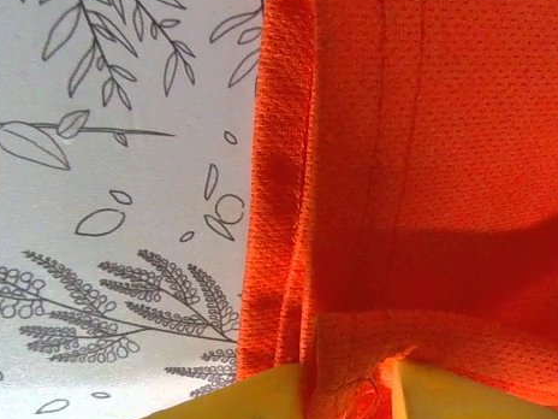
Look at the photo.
The in-plane displacement between the gripper axis and the orange cloth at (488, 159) amounts to 0.028 m to the right and 0.040 m up.
The gripper's remaining advance to be level with the orange cloth is 0.021 m.
